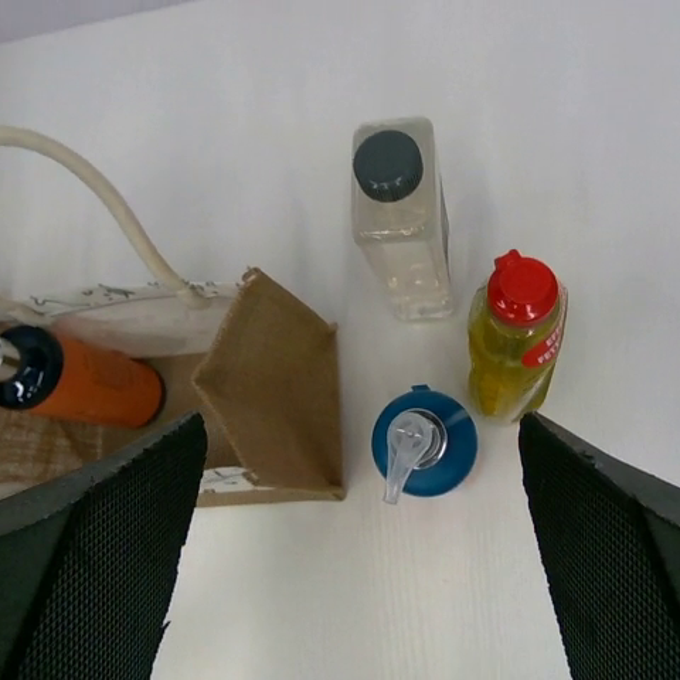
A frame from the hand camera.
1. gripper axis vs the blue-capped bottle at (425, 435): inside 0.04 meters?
No
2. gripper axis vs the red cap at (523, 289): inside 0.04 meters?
No
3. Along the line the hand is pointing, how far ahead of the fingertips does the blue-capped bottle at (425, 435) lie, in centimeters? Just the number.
4.8
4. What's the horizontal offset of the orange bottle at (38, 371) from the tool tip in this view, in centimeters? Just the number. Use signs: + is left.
20.8
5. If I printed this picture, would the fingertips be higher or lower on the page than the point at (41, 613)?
Higher
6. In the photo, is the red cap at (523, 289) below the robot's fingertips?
No
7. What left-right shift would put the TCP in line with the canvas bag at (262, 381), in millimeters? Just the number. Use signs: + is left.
67
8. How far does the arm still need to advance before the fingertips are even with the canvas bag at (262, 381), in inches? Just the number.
5.2
